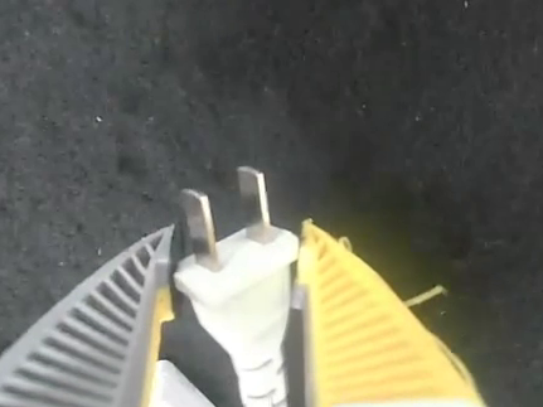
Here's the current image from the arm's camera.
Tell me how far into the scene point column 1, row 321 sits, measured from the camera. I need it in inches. roughly 6.8 inches
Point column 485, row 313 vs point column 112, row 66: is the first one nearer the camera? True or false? false
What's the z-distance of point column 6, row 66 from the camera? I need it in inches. roughly 5.7 inches
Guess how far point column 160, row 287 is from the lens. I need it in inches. roughly 4.3 inches
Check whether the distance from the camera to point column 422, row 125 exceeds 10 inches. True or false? false
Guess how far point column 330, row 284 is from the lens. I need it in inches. roughly 4.4 inches
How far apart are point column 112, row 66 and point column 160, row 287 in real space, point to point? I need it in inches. roughly 2.6 inches
